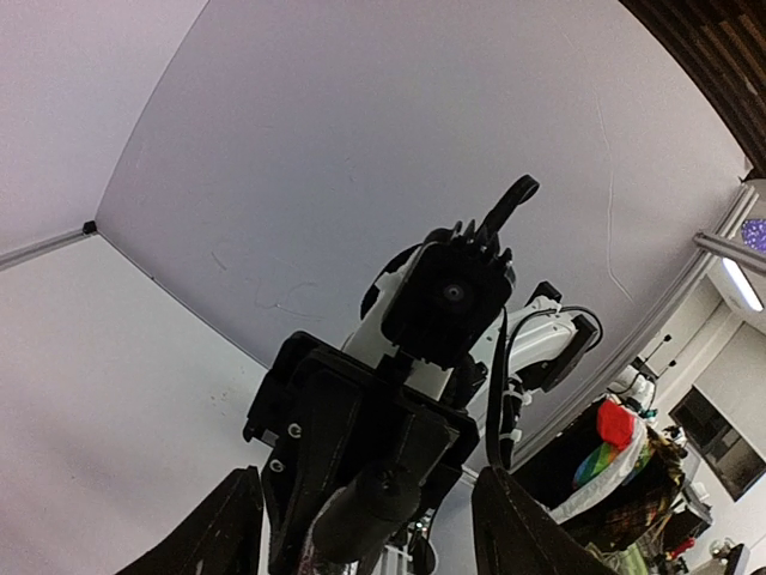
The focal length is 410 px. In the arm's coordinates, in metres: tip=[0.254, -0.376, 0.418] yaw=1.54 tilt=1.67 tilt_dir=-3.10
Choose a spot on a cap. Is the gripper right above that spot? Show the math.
Cap: at (383, 503)
Spot straight below the gripper: (311, 541)
Gap right in the image: about -0.003 m
Gap up in the image: about -0.012 m, ignoring height (the point only appears above the landing spot because of the viewpoint)
Image right, in the arm's axes = (cos(yaw), sin(yaw)) = (cos(1.54), sin(1.54)) = (0.031, 1.000)
Image up, in the arm's axes = (-sin(yaw), cos(yaw)) = (-1.000, 0.031)
Move = gap right * image right + gap up * image up = -0.003 * (0.031, 1.000) + (-0.012) * (-1.000, 0.031) = (0.012, -0.003) m
New position = tip + move = (0.254, -0.376) + (0.012, -0.003) = (0.266, -0.379) m
Length of the move = sqrt(0.012^2 + (-0.003)^2) = 0.012 m
Lined up (within 0.02 m)? 0.012 < 0.02, so yes
